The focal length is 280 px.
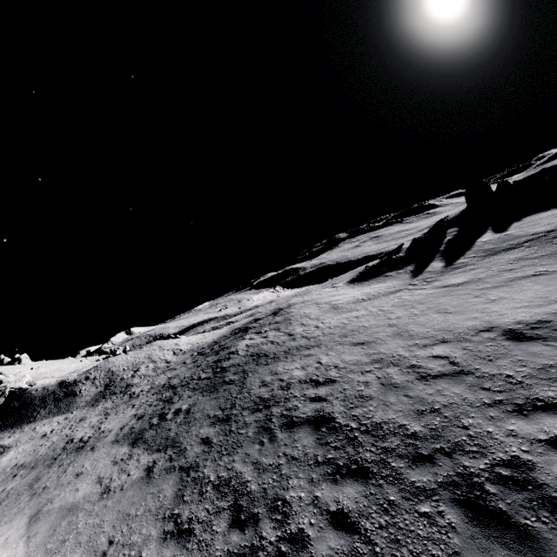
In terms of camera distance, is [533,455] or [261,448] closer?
[533,455]

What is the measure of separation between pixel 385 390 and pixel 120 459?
10.4 metres

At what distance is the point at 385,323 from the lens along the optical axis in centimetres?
1359

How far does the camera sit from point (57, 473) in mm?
12250

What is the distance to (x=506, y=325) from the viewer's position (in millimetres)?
9281

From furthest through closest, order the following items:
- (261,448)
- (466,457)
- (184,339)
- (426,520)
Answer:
(184,339), (261,448), (466,457), (426,520)

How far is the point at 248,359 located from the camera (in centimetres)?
1583

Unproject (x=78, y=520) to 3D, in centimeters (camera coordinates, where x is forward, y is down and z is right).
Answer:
(809, 704, -580)

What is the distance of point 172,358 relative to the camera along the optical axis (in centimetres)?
3019

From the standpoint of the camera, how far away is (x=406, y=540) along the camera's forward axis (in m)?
4.44

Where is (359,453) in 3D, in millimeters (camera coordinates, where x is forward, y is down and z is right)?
(6395, 4027, 1868)

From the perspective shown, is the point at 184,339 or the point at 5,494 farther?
the point at 184,339

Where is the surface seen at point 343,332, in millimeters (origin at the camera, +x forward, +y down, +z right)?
(14625, 2811, 3405)

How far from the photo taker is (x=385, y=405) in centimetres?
765

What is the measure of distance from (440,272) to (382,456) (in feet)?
58.4

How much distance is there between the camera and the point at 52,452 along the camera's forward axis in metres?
15.8

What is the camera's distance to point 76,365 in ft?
198

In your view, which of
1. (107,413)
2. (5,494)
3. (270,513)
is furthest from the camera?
(107,413)

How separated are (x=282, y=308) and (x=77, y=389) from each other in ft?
71.5

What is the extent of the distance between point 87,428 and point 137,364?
13.4m

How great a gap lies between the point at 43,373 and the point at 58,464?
176 ft

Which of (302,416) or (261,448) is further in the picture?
(302,416)

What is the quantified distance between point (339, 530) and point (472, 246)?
1008 inches
